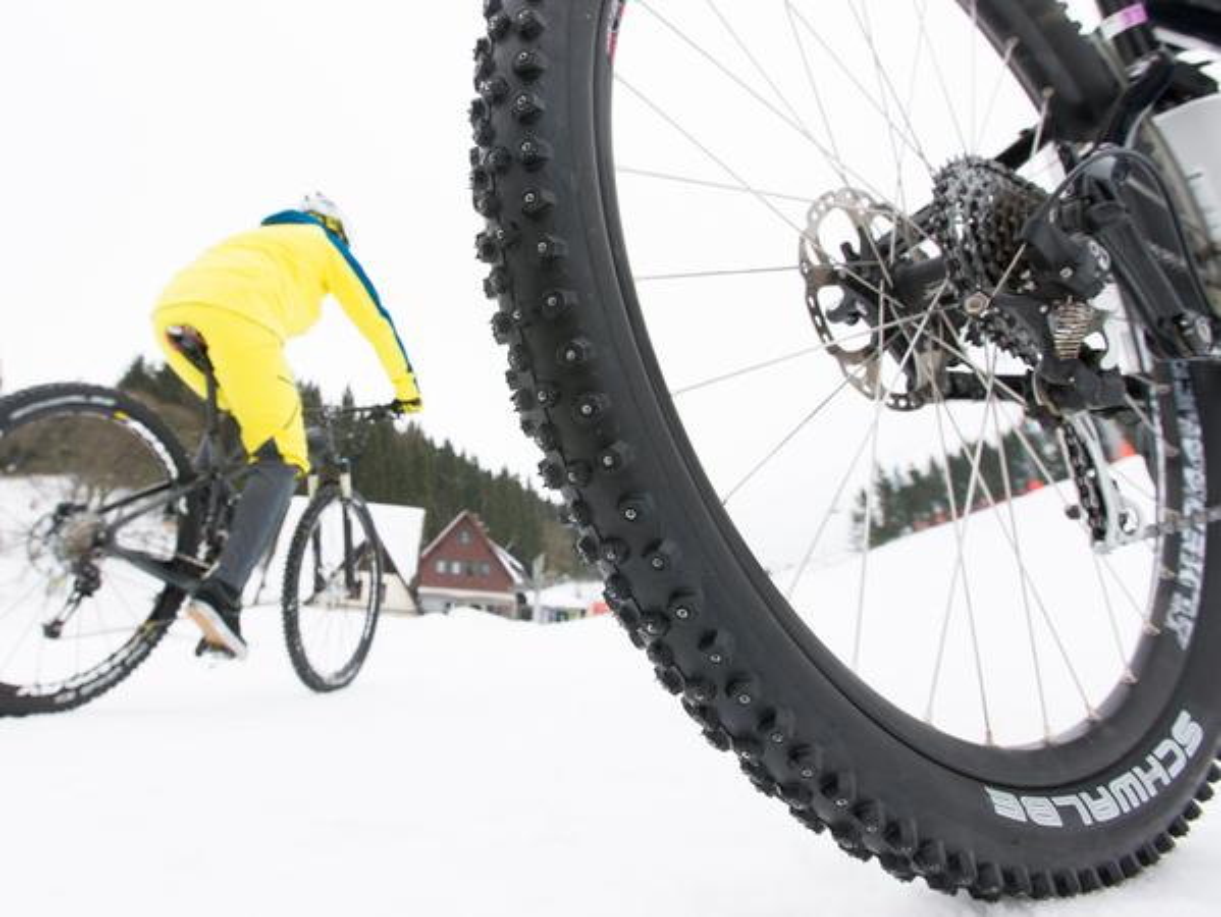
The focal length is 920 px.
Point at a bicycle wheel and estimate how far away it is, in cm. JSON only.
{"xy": [331, 589], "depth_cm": 344.3}
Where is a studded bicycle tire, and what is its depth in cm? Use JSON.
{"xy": [294, 596], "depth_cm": 306.3}
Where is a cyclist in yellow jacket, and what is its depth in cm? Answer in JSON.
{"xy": [259, 373], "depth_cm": 275.2}
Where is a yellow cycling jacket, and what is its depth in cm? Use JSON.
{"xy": [292, 286], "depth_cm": 293.7}
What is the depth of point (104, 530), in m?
2.586
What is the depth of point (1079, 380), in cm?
167.7
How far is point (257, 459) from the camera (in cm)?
275.8
